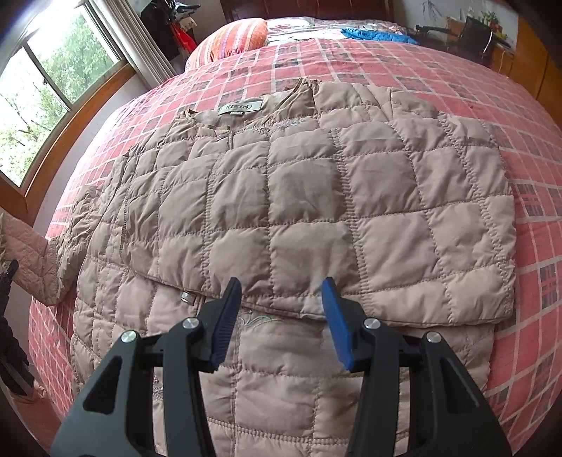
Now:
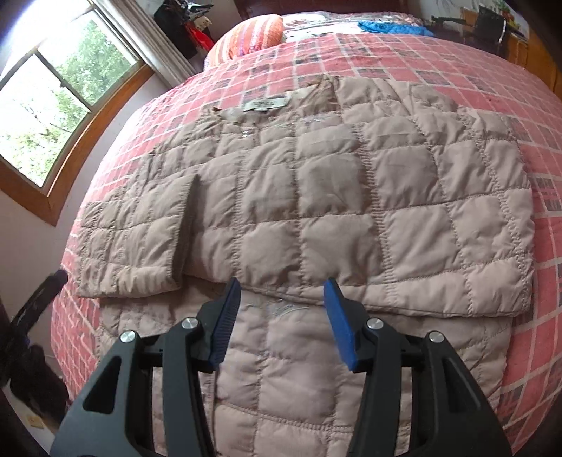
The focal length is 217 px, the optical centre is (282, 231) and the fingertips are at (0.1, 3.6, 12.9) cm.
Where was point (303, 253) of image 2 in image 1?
[273, 262]
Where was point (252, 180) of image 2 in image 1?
[222, 184]
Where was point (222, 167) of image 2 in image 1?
[192, 170]
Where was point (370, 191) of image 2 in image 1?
[344, 197]
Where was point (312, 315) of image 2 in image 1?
[284, 326]
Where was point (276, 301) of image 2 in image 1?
[246, 312]
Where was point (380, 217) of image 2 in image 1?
[354, 224]
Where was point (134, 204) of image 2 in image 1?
[106, 207]
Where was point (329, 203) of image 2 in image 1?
[301, 209]
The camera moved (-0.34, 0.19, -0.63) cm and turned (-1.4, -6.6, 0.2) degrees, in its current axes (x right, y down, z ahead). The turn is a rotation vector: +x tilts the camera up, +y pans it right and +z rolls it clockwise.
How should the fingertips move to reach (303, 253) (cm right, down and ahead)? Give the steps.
Same point in image 1: (273, 262)
Lens distortion: small
Corrected for the turn = (273, 262) rotated by (1.4, 6.6, -0.2) degrees = (298, 257)
Disparity in x = 298 - 303 = -5 px, too small to triangulate
Depth ≈ 14.9 cm
Right of the camera = (x - centre x) · depth / focal length = (303 - 282) · 14.9 / 217 = 1.4 cm
Down from the camera = (y - centre y) · depth / focal length = (253 - 231) · 14.9 / 217 = 1.5 cm
From the fingertips = (right, down, depth) - fingertips = (1.4, 1.5, 14.9) - (0.1, 3.6, 12.9) = (1.3, -2.1, 2.0) cm
If I closed now, would that point be between the fingertips? no
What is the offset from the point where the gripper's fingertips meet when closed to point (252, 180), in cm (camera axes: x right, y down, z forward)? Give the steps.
Same point in image 1: (222, 184)
Lens distortion: small
Corrected for the turn = (222, 184) rotated by (1.4, 6.6, -0.2) degrees = (248, 180)
Disparity in x = 248 - 252 = -4 px, too small to triangulate
Depth ≈ 18.1 cm
Right of the camera ≈ -2.6 cm
Down from the camera ≈ -4.4 cm
From the fingertips = (right, down, depth) - fingertips = (-2.6, -4.4, 18.1) - (0.1, 3.6, 12.9) = (-2.7, -8.0, 5.2) cm
If I closed now, would that point be between the fingertips? no
